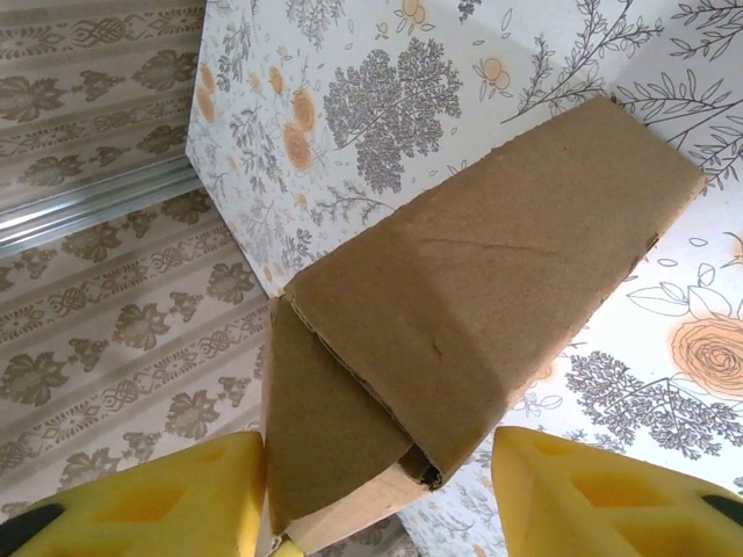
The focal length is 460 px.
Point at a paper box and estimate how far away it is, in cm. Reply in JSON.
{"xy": [406, 337], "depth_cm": 9.6}
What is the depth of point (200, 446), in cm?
8.2
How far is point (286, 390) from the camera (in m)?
0.09
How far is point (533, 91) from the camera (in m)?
0.20
